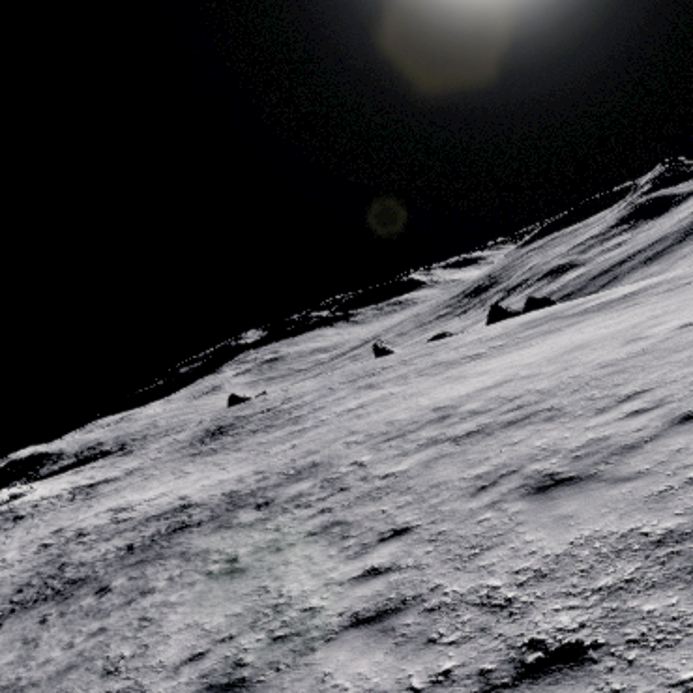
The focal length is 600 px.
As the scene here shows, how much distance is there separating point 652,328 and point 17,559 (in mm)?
23865

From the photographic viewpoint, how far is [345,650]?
225 inches

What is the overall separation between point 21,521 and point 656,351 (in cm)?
3781

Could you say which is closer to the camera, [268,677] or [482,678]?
[482,678]

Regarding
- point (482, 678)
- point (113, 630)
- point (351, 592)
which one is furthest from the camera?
point (113, 630)

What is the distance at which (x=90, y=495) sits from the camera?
1454 inches

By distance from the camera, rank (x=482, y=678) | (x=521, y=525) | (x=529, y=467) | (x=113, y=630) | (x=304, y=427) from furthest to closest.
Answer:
1. (x=304, y=427)
2. (x=113, y=630)
3. (x=529, y=467)
4. (x=521, y=525)
5. (x=482, y=678)

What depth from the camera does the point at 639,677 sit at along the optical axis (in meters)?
3.61

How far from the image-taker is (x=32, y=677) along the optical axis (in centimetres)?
972

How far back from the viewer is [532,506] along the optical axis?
22.3ft

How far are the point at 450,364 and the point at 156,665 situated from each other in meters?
18.8

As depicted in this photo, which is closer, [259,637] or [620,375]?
[259,637]

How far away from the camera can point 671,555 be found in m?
4.59

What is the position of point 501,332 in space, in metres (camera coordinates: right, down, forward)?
(7.53, -0.72, 28.86)

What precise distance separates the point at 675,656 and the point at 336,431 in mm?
17227

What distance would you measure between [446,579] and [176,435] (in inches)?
1955

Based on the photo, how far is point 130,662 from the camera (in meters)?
8.37

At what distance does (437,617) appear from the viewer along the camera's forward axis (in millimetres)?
5460

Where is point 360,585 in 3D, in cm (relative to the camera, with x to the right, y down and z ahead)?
(17, 269, 704)

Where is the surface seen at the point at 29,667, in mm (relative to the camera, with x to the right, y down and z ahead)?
(-5114, 5160, 10305)

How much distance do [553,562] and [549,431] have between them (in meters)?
4.22

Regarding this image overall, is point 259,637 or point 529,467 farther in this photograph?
point 529,467

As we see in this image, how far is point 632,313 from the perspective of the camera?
17.6 m
